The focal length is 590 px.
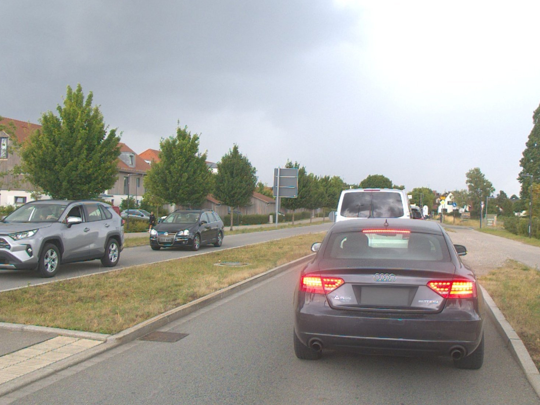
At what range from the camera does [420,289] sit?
5164mm

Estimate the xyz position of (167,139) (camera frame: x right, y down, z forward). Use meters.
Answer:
(-6.83, -4.01, 39.37)

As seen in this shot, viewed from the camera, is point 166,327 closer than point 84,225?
Yes

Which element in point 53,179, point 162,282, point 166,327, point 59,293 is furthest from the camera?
point 53,179

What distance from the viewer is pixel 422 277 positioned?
16.6 feet

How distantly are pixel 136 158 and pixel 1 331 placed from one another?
73.5 metres

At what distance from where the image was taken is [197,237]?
21.5 meters

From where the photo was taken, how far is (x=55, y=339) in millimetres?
6706

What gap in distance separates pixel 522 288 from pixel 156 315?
6.90 m

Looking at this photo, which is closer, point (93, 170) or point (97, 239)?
point (97, 239)

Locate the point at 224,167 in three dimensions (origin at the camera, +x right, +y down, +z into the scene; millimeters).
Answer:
(-3834, -2856, 50069)

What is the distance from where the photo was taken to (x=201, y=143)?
39.4 metres

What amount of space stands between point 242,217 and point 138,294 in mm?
61532

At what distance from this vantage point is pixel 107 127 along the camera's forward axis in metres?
27.3

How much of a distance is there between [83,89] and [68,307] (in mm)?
20373

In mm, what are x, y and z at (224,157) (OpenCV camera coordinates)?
(-3842, -3657, 50102)

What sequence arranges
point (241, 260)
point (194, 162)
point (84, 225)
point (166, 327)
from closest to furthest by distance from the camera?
point (166, 327), point (84, 225), point (241, 260), point (194, 162)

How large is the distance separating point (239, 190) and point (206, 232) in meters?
26.7

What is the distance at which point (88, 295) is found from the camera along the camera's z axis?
9406mm

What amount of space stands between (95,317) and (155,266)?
21.9 ft

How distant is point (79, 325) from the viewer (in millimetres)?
7202

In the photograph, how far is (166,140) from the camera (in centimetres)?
3909

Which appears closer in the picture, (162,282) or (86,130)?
(162,282)
